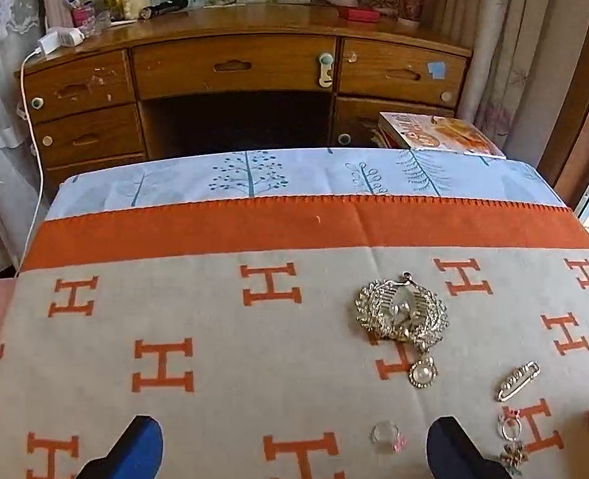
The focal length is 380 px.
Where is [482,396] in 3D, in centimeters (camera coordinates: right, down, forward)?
(13.8, 10.7, 23.5)

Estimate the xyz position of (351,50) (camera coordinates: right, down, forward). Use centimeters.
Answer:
(13.5, -46.6, 84.2)

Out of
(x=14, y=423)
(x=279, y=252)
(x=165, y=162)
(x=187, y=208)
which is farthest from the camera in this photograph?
(x=165, y=162)

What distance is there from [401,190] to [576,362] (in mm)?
256

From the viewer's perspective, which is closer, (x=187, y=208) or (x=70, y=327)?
(x=70, y=327)

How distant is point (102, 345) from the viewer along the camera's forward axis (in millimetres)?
256

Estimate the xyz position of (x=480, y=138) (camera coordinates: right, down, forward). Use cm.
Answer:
(41.9, -25.0, 78.2)

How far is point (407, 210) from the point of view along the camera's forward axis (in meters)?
0.384

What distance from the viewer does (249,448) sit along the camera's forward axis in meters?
0.206

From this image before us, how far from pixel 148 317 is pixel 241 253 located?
0.320 feet

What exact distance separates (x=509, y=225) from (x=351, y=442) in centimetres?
30.5

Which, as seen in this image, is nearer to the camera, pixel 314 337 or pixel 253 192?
pixel 314 337

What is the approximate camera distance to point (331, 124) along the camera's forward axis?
3.207 ft

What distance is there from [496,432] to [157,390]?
9.44 inches

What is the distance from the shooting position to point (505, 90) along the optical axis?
0.852 m

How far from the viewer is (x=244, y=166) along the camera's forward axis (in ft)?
1.438

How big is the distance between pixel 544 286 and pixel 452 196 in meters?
0.147

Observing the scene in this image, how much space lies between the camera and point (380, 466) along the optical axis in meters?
0.199

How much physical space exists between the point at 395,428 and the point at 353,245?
17.0cm

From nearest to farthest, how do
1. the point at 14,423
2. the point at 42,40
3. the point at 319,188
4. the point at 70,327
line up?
1. the point at 14,423
2. the point at 70,327
3. the point at 319,188
4. the point at 42,40

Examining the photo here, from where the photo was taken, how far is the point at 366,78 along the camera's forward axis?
88.9cm

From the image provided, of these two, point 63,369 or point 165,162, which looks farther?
point 165,162

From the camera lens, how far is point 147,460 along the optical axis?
3.56 inches
